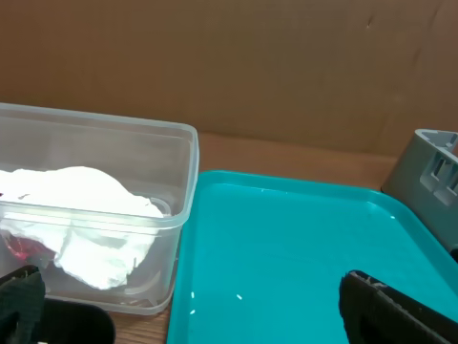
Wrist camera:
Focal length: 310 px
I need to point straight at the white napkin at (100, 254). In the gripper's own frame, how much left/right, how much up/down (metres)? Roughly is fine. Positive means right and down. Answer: [-0.08, 0.11]
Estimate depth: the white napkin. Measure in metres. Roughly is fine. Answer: 0.27
